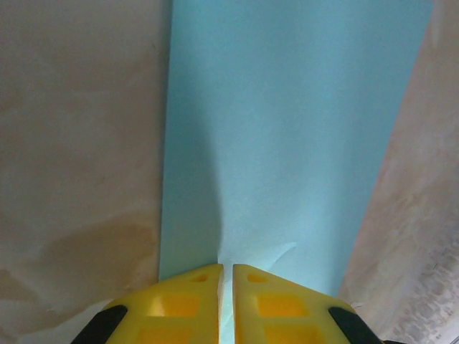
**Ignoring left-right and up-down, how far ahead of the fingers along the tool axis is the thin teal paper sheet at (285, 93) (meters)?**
0.012 m

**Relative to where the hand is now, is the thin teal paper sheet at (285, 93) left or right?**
right

